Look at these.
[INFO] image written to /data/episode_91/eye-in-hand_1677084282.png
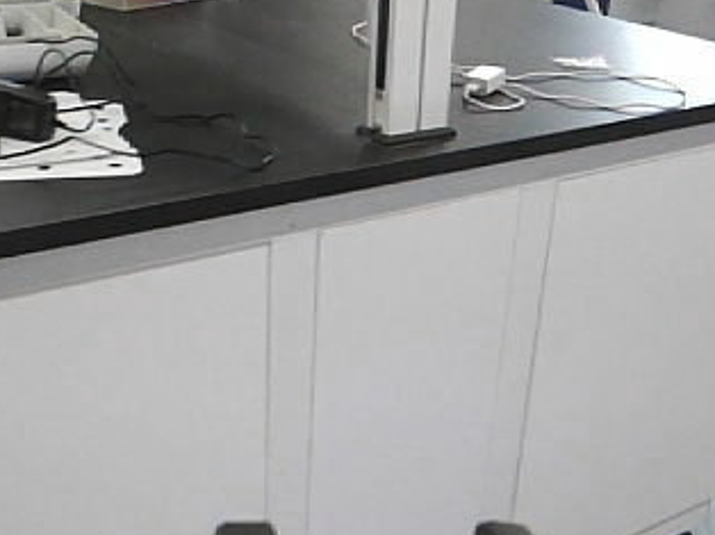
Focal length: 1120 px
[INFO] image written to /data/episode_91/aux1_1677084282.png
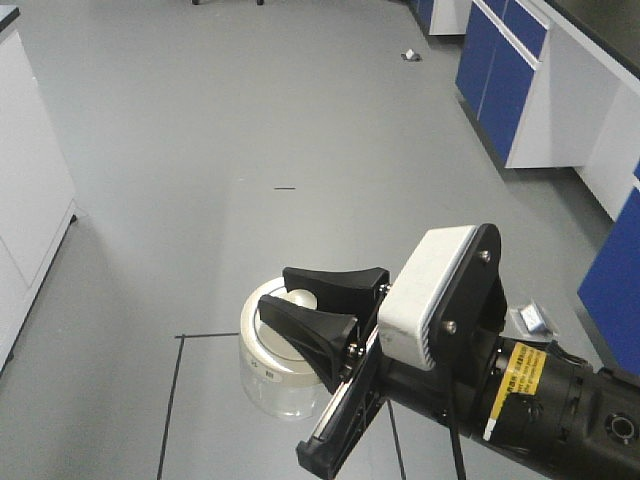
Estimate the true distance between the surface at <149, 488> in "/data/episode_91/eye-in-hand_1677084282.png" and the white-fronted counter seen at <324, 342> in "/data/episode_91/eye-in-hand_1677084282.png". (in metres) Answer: 0.24 metres.
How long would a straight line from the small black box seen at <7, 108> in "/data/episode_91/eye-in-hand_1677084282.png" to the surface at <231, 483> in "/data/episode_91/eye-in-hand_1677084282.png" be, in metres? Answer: 0.46 metres.
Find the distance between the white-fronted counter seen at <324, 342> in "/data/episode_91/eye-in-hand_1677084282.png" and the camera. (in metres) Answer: 1.23 metres.
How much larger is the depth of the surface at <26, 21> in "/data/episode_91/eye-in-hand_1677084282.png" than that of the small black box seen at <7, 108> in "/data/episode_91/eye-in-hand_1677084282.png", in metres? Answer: 0.39 metres.
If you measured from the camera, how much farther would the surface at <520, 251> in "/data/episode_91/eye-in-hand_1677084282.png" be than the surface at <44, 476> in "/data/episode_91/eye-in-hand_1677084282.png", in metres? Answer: 0.27 metres.
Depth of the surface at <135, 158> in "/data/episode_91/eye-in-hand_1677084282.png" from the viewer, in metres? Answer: 1.14 metres.
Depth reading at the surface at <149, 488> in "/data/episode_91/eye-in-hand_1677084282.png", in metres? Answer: 1.16 metres.
